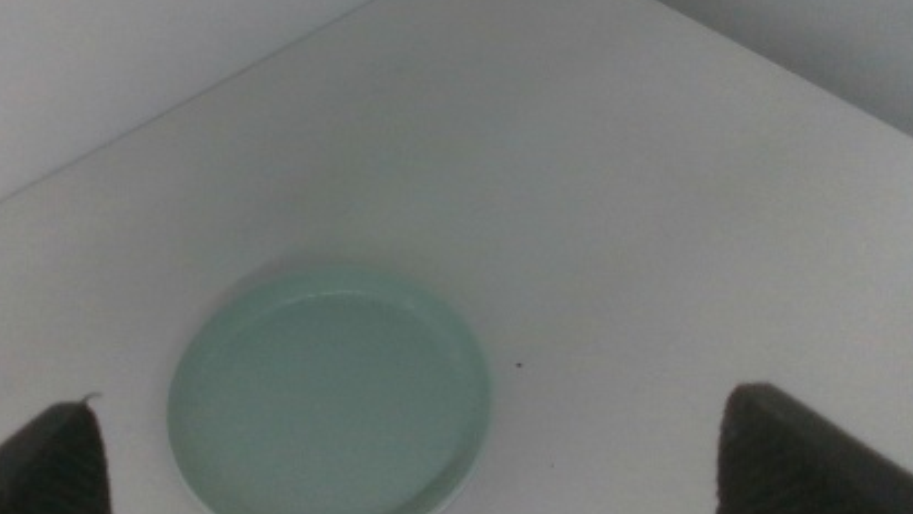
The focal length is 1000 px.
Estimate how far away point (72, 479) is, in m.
0.107
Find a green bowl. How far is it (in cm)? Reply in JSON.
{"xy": [331, 391], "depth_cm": 62.2}
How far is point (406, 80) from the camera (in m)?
0.821
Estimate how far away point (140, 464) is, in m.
0.587
